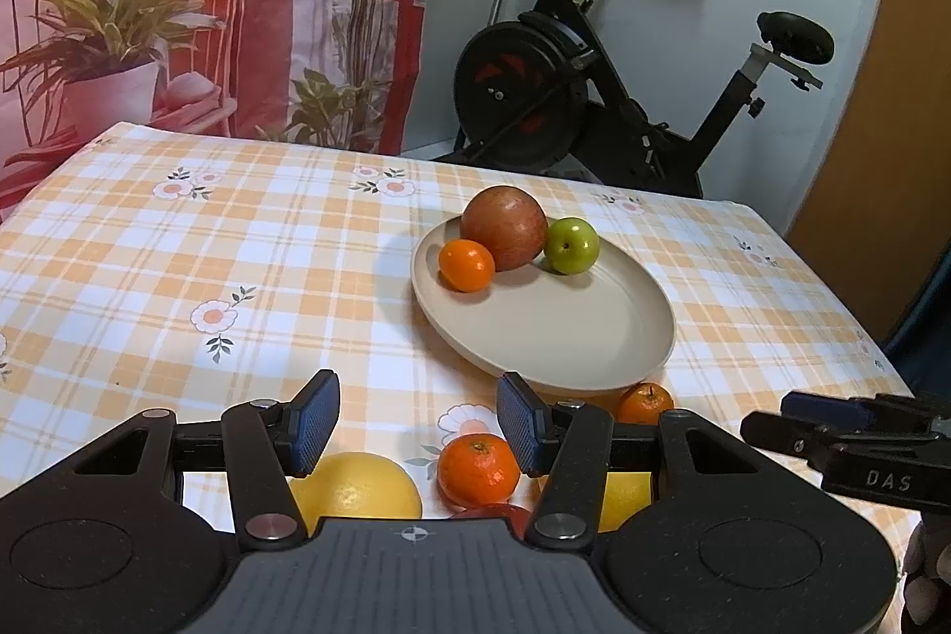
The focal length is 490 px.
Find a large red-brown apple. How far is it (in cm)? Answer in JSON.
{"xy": [504, 219], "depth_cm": 34.8}
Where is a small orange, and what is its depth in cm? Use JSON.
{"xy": [467, 263], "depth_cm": 33.7}
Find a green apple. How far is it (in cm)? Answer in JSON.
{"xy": [573, 243], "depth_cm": 36.5}
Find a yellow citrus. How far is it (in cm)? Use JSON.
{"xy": [347, 483], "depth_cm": 17.6}
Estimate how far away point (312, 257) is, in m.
0.367
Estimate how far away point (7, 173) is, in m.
0.431
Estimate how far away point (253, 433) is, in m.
0.088
